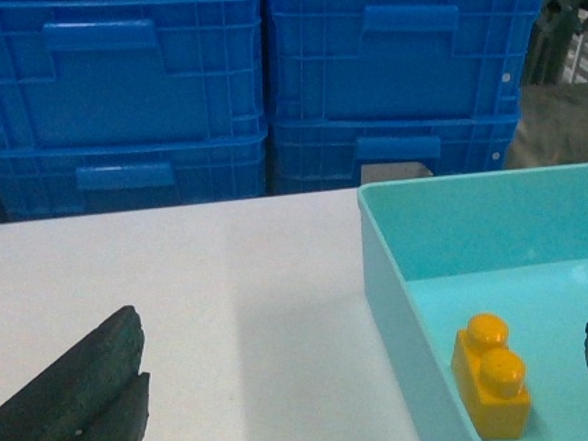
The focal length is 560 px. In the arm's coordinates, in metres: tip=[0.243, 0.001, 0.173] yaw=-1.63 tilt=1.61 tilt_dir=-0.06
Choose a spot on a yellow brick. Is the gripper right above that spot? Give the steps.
Yellow brick: at (492, 378)
Where the gripper would land: below the picture
Gap right in the picture ~ 0.092 m
Gap up in the picture ~ 0.158 m
Picture right, in the arm's axes = (cos(yaw), sin(yaw)) = (cos(-1.63), sin(-1.63)) = (-0.059, -0.998)
Picture up, in the arm's axes = (-sin(yaw), cos(yaw)) = (0.998, -0.059)
Move = gap right * picture right + gap up * picture up = 0.092 * (-0.059, -0.998) + 0.158 * (0.998, -0.059) = (0.152, -0.101) m
Goal = tip + move = (0.243, 0.001) + (0.152, -0.101) = (0.395, -0.100) m
Distance to move = sqrt(0.152**2 + (-0.101)**2) = 0.182 m
Lined up (within 0.02 m)? 0.182 >= 0.02, so no
